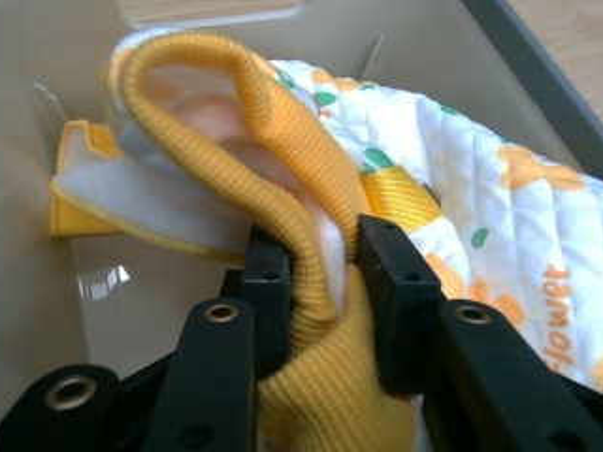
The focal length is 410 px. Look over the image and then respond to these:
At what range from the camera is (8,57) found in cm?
13.7

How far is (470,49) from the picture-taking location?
0.565 feet

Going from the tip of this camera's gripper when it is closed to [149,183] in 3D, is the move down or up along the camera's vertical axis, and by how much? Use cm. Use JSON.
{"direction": "up", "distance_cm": 1.9}

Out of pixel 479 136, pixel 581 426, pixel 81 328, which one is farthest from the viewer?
pixel 81 328

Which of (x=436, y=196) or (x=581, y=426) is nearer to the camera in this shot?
(x=581, y=426)

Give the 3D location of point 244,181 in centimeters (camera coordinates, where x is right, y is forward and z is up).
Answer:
(-1.3, 8.9, 1.0)

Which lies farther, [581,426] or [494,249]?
[494,249]

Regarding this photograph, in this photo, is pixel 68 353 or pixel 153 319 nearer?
pixel 68 353

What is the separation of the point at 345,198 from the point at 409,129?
72 mm

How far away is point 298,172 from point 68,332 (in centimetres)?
11.0

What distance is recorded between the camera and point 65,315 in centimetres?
14.8

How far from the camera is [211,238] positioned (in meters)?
0.110

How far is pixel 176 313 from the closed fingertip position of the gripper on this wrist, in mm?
90

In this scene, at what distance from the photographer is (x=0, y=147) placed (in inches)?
4.85

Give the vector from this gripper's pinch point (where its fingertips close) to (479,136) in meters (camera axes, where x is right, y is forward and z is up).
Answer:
(0.055, 0.025, 0.037)

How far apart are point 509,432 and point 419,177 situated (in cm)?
11.8

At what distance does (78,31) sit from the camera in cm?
15.2

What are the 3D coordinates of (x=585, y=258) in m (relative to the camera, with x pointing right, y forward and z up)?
(0.068, 0.101, -0.008)

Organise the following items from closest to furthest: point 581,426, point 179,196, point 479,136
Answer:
point 581,426
point 179,196
point 479,136

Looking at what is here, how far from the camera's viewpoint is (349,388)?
2.99 inches

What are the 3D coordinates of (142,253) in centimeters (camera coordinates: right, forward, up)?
(-7.2, 18.1, -1.2)

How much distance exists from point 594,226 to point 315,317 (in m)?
0.072

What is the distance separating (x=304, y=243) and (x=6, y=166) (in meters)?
0.102

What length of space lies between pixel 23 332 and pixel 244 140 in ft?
0.276

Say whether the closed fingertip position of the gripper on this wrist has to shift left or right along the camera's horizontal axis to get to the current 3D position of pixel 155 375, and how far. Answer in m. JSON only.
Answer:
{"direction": "left", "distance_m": 0.029}

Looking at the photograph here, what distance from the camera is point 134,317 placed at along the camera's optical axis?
171 millimetres

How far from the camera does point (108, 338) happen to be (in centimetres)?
16.5
